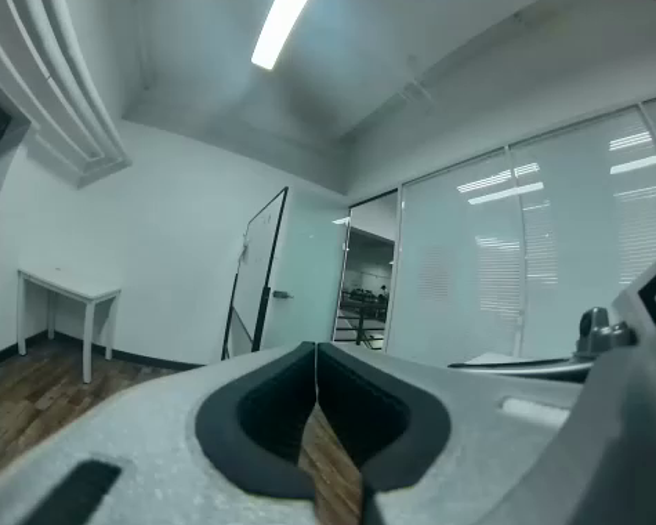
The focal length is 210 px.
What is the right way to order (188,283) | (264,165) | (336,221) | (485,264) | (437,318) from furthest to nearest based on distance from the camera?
(336,221)
(264,165)
(188,283)
(437,318)
(485,264)

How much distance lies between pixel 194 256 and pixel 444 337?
2457 millimetres

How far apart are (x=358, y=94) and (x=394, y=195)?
4.751ft

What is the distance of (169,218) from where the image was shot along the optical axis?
70.72 inches

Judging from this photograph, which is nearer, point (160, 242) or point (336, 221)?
point (160, 242)

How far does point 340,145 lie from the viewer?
9.978 ft

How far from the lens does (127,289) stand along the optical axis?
1.578m

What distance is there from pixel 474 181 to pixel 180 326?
312.9cm

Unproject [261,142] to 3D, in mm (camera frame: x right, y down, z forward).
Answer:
(-867, -1575, 2409)

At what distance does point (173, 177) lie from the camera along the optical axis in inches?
70.77

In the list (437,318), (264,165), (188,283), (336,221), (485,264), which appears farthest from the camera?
(336,221)

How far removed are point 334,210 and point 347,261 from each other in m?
0.757

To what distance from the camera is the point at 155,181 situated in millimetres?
1698

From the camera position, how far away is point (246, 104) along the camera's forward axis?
7.417 ft

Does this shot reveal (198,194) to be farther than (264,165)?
No

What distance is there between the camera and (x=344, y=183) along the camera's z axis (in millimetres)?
3034

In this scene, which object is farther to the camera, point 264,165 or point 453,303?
point 264,165

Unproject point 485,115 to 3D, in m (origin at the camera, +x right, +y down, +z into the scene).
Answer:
(1.536, -1.360, 1.459)

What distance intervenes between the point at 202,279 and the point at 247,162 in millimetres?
1470

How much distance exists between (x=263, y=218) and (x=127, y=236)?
1.518m

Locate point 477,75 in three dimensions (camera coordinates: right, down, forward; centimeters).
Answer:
(163.4, -192.9, 145.4)

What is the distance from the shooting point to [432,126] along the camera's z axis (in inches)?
77.15

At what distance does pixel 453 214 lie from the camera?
166.1 centimetres
